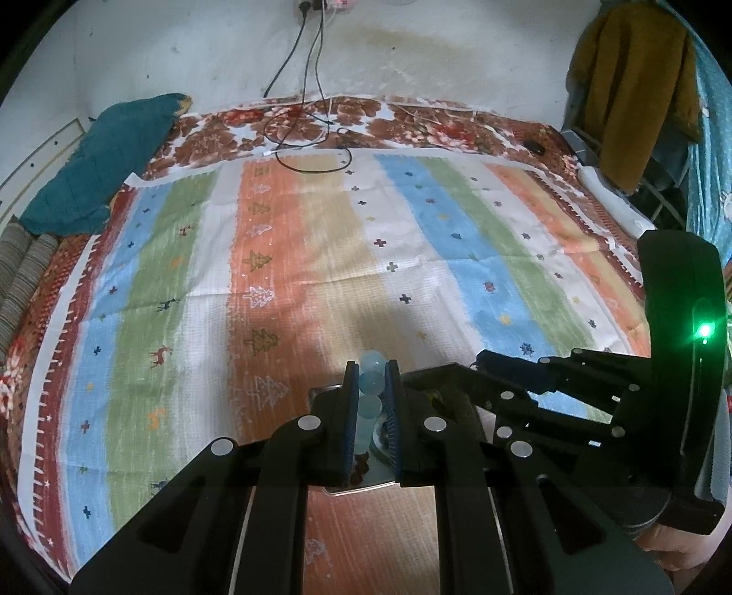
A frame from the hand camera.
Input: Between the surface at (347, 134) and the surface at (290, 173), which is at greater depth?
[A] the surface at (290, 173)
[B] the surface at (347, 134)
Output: [B] the surface at (347, 134)
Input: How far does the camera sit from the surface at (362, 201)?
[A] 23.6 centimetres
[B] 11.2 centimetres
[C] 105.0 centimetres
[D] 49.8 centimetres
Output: [D] 49.8 centimetres
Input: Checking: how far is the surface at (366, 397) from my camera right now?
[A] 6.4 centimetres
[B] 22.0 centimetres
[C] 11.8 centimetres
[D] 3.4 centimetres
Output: [C] 11.8 centimetres
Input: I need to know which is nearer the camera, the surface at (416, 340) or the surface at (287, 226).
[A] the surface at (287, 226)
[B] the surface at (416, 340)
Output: [B] the surface at (416, 340)
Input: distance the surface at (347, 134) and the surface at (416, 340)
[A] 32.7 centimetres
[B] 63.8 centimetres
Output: [B] 63.8 centimetres
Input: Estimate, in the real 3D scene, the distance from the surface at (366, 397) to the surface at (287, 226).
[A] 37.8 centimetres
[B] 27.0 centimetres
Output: [A] 37.8 centimetres
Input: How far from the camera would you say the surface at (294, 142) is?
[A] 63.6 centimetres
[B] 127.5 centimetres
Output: [A] 63.6 centimetres
